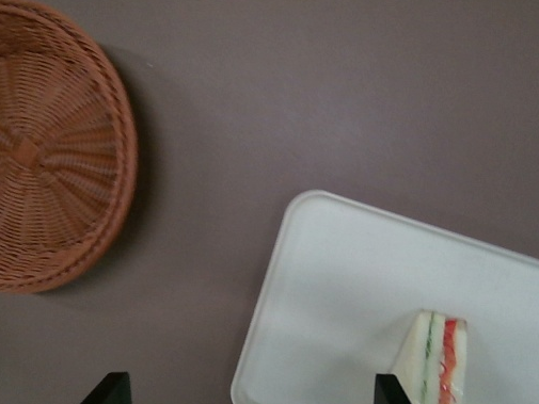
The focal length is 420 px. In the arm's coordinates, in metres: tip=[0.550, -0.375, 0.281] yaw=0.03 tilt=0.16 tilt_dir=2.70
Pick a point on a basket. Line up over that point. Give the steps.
Basket: at (41, 139)
Going straight down, the gripper lands at: (312, 271)
Offset right in the picture ≈ -0.293 m
Offset up in the picture ≈ 0.146 m
Picture right, in the arm's axes = (cos(yaw), sin(yaw)) = (cos(0.03), sin(0.03)) = (1.000, 0.030)
Picture up, in the arm's axes = (-sin(yaw), cos(yaw)) = (-0.030, 1.000)
Move = offset right · picture right + offset up · picture up = -0.293 · (1.000, 0.030) + 0.146 · (-0.030, 1.000) = (-0.297, 0.137) m
New position = tip + move = (0.550, -0.375) + (-0.297, 0.137) = (0.253, -0.238) m
Distance to move = √((-0.297)² + 0.137²) = 0.327 m
Lined up before moving (within 0.02 m)? 0.327 ≥ 0.02, so no
